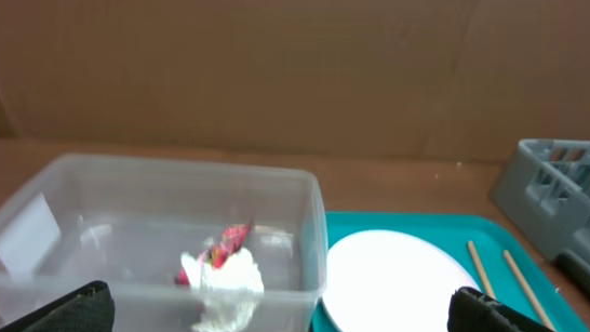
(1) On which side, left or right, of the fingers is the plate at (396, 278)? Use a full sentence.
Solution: In this image, the plate at (396, 278) sits on the gripper's right.
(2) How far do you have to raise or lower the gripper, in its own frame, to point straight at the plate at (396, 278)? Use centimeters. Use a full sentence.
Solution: The gripper's vertical error to the plate at (396, 278), expressed in its own frame, is 22.8 centimetres down.
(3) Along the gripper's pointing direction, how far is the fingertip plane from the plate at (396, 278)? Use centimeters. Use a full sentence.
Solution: In the gripper's forward direction, the gap from the tips to the plate at (396, 278) measures 26.1 centimetres.
